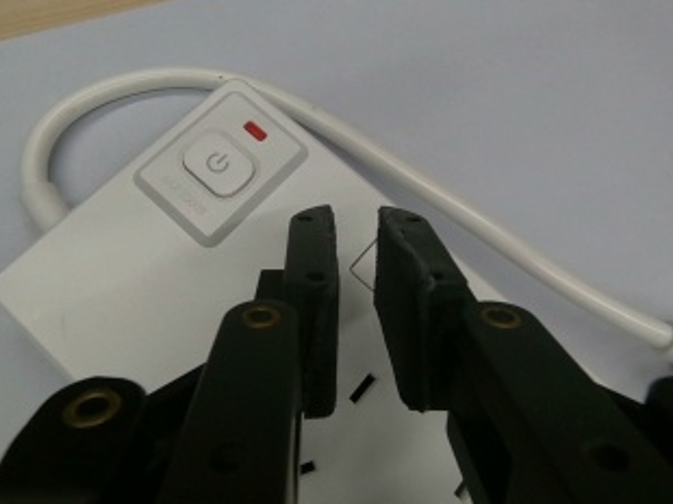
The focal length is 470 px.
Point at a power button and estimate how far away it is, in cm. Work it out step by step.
Position in the image: (216, 161)
Opposite edges: (193, 142), (242, 185)
Span in the image = √((242 - 193)² + (185 - 142)²) = 65 px
Actual span ≈ 1.8 cm
Depth = focal length · actual span / span in the image = 470 · 1.8 / 65 = 13.0 cm
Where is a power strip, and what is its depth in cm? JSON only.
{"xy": [120, 292], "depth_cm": 11.2}
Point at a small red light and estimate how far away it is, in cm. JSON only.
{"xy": [255, 129], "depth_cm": 12.7}
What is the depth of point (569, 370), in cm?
6.3
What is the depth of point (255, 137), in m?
0.13
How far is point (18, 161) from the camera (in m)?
0.14
